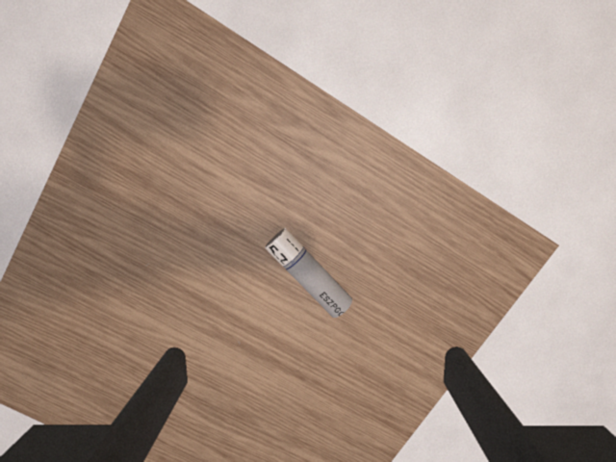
Is the camera more than 5 inches away from the battery at x=309, y=272? (yes/no)
yes
how far the battery at x=309, y=272 from the surface at x=232, y=8
Roughly is fine. Tell me briefly.
I'd say 6 inches.
closest to cam between the surface at x=434, y=423 and the surface at x=504, y=154? Tell me briefly.
It's the surface at x=504, y=154.
Distance from the surface at x=477, y=126 to the surface at x=346, y=127? Roughly is fine. Tell me briefly.
Estimated: 3 inches.
the camera and the surface at x=346, y=127 less than 21 inches apart? (yes/no)
yes
The surface at x=477, y=126 is how far from the camera? Roughly is fine. Tell me briefly.
Looks like 9 inches.
Guess how far the surface at x=468, y=256 is from the lens. Roughly is fine. Tell me briefly.
Its depth is about 10 inches.
